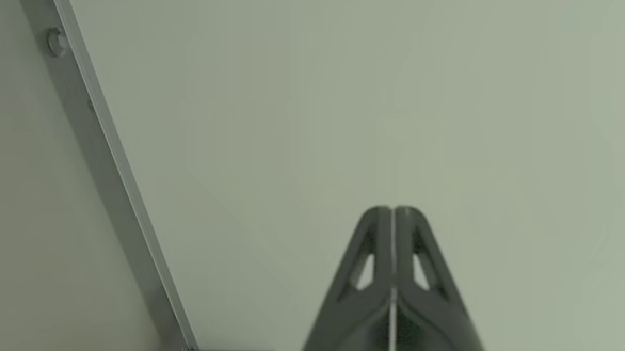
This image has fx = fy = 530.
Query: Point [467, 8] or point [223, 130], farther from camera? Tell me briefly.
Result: Comparing point [467, 8] with point [223, 130], the object at greater depth is point [223, 130].
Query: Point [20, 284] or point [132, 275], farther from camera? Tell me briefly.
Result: Comparing point [20, 284] with point [132, 275], the object at greater depth is point [132, 275].
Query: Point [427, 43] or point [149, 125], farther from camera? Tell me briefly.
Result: Comparing point [427, 43] with point [149, 125], the object at greater depth is point [149, 125].
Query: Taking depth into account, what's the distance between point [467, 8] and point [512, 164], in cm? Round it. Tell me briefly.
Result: The segment joining point [467, 8] and point [512, 164] has a length of 21cm.
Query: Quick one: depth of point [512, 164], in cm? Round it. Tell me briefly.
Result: The distance from the camera to point [512, 164] is 64cm.
